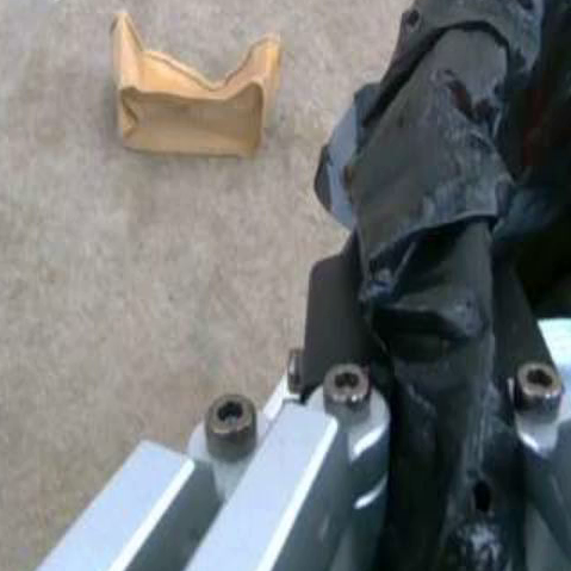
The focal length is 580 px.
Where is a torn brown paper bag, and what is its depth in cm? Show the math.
Pixel: (171, 110)
Edge pixels: (116, 77), (270, 103)
Span in the image = √((270 - 116)² + (103 - 77)²) = 156 px
Actual span ≈ 13.4 cm
Depth = focal length · actual span / span in the image = 580 · 13.4 / 156 = 49.8 cm
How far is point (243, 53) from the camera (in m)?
0.67
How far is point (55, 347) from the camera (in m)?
0.45
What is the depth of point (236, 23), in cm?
69.5
